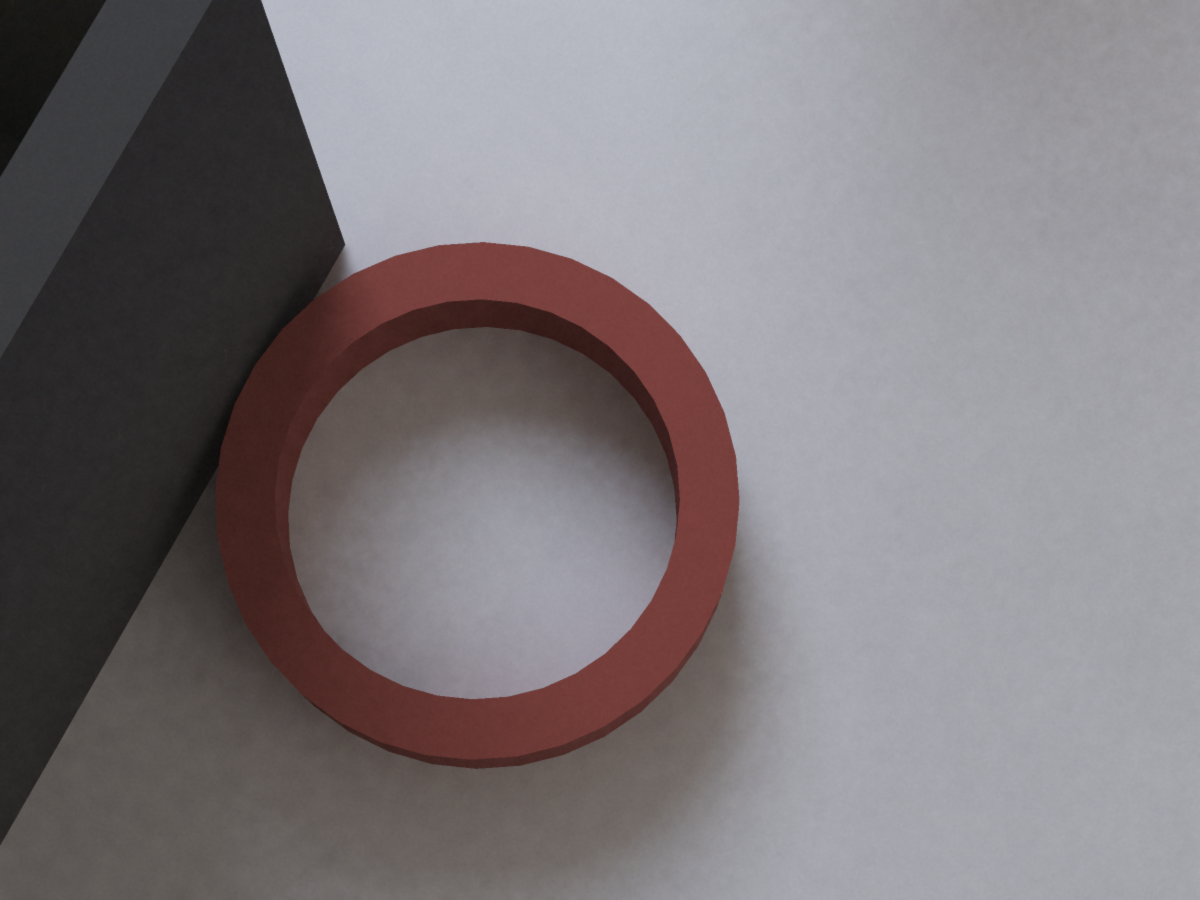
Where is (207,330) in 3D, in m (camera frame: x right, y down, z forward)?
(-0.068, -0.021, 0.508)

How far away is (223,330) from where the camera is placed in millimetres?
519

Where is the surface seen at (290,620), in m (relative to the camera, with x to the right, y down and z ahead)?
(-0.058, 0.032, 0.543)

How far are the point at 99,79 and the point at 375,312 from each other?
0.487 ft

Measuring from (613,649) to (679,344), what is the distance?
0.059 m

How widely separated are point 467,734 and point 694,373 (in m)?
0.080

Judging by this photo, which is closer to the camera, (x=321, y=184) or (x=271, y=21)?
(x=321, y=184)

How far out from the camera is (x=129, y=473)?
19.94 inches

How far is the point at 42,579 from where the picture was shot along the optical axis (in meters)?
0.487

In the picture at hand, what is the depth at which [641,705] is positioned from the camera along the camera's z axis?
21.62 inches

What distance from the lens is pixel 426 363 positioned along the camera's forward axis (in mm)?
576

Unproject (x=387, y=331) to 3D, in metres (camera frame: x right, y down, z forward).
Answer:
(-0.041, -0.023, 0.561)

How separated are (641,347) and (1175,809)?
0.446ft

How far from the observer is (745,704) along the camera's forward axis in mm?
564

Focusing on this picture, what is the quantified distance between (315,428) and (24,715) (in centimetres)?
8.6

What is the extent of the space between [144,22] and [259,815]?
0.650 ft

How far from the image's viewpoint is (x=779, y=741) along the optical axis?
563 mm

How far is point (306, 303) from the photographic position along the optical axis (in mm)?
574

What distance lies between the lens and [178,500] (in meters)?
0.554

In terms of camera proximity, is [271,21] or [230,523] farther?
[271,21]

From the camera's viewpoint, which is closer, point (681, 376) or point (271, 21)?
point (681, 376)
